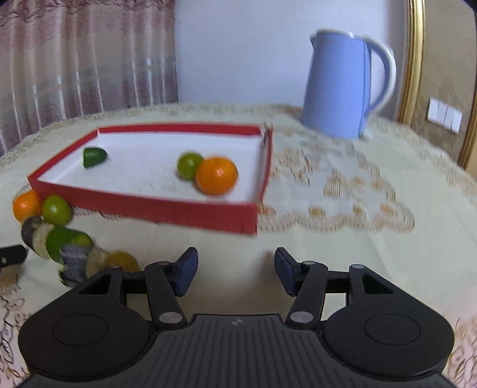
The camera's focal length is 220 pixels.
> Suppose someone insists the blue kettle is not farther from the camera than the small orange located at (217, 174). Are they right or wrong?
wrong
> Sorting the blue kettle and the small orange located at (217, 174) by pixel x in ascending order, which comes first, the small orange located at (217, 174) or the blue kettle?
the small orange
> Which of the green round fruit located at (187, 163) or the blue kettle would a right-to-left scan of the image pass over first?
the blue kettle
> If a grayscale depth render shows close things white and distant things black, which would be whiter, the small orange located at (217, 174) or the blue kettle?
the small orange
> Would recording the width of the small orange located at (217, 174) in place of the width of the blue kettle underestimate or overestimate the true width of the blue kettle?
underestimate
